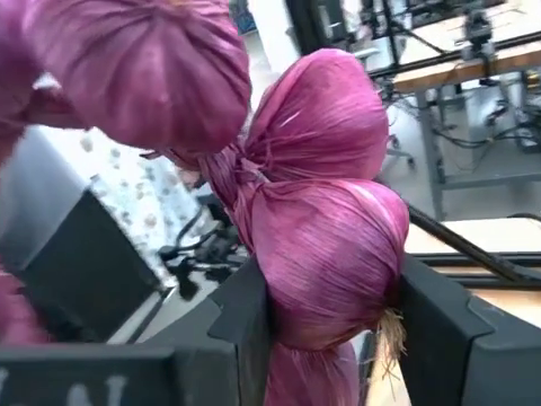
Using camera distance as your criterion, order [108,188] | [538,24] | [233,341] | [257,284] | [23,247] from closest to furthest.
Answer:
[233,341] < [257,284] < [538,24] < [23,247] < [108,188]

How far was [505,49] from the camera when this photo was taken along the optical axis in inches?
45.35

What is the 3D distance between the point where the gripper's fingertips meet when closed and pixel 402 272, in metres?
0.03

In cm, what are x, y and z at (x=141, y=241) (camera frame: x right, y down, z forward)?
(-84.2, 25.6, 247.3)

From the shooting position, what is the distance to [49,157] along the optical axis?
6.560 feet

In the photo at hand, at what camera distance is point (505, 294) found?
23.07 inches

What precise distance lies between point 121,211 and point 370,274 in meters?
2.49

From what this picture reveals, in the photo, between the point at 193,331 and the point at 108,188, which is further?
the point at 108,188

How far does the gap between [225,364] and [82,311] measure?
2.47 meters

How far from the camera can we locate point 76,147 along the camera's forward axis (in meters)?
2.18

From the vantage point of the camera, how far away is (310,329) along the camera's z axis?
0.08 metres

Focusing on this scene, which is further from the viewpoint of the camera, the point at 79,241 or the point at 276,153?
the point at 79,241

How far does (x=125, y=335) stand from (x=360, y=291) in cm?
253.0

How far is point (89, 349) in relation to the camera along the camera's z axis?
0.04 m

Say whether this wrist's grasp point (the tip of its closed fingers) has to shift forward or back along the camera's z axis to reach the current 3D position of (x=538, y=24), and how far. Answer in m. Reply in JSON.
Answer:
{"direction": "forward", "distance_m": 1.046}

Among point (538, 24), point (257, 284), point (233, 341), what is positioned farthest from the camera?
point (538, 24)

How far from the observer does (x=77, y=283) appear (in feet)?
7.12

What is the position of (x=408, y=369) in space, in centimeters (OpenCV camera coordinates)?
(3.3, 4.0, 8.5)

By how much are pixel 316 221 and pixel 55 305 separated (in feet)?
7.84

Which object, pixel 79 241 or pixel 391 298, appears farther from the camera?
pixel 79 241

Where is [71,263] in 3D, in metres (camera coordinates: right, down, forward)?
(-1.118, 0.341, 2.147)

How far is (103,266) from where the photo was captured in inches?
89.70

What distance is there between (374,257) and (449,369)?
2.6 cm

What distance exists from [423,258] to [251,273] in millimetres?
703

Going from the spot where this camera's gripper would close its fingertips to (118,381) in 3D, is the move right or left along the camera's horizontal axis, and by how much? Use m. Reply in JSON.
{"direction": "left", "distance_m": 0.034}

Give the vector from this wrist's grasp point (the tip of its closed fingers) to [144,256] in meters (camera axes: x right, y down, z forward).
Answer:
(-0.849, 0.338, 2.393)

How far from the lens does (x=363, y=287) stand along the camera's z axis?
81 mm
